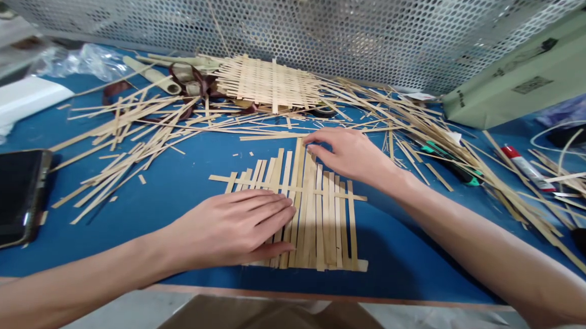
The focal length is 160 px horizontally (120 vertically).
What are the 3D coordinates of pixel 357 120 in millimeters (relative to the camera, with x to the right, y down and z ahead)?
(150, -136, 378)

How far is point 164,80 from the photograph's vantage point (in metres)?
0.300

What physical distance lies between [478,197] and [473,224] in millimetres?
196

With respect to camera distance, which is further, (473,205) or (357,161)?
(473,205)

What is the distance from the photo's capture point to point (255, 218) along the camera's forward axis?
164 mm

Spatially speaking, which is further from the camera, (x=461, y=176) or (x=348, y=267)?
(x=461, y=176)

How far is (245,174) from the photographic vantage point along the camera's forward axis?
26.3 centimetres

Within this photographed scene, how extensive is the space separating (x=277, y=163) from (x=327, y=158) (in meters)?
0.089

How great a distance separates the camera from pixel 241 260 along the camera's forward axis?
16.6 cm

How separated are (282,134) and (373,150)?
0.172 metres

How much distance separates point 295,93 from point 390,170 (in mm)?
278

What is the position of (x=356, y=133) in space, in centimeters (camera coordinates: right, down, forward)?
(8.9, -5.8, 22.6)

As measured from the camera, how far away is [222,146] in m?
0.283

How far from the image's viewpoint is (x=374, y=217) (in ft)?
0.854

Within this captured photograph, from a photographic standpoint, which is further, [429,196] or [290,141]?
[290,141]

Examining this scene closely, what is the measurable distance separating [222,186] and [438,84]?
2.081ft

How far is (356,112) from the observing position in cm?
39.2

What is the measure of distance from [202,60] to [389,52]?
43.5cm

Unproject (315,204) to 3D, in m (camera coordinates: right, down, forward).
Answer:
(0.035, 0.084, 0.253)

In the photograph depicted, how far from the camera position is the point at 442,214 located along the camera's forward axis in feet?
0.633

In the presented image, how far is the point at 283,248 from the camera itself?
18.0cm
